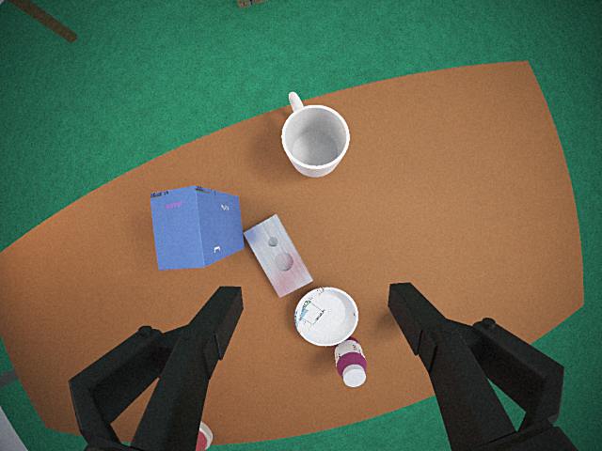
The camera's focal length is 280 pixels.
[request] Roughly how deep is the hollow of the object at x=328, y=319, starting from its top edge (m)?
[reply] 0.023 m
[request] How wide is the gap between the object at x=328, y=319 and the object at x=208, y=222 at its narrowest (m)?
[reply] 0.115 m
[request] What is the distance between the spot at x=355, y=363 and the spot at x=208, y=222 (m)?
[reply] 0.267 m
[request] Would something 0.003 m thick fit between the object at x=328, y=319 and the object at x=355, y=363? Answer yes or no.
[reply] Yes
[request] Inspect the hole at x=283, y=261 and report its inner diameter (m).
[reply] 0.029 m
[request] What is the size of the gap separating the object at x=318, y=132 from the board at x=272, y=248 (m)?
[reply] 0.072 m
